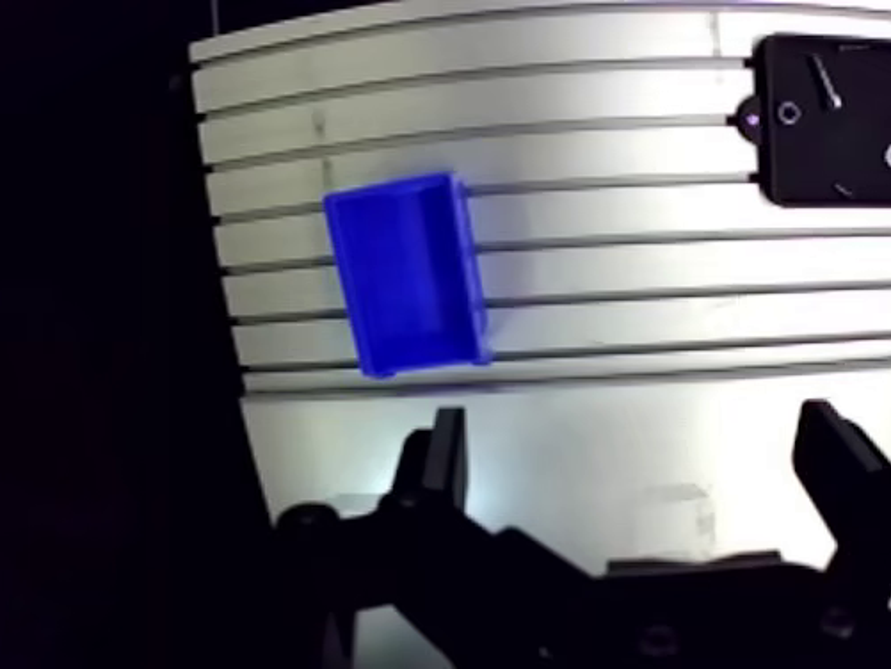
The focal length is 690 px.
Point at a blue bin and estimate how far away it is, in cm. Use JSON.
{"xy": [399, 226], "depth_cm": 58.2}
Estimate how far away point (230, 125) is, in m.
0.563
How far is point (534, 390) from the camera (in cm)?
61.4
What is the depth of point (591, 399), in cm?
61.3
